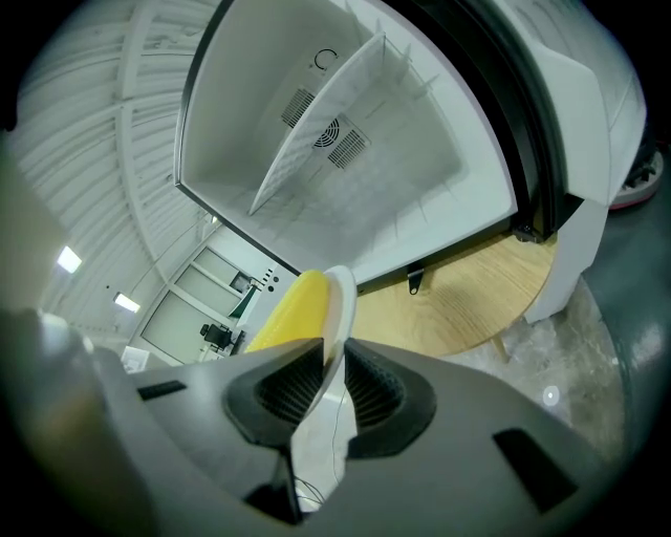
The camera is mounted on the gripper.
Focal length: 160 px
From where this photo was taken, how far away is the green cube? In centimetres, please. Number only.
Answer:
not found
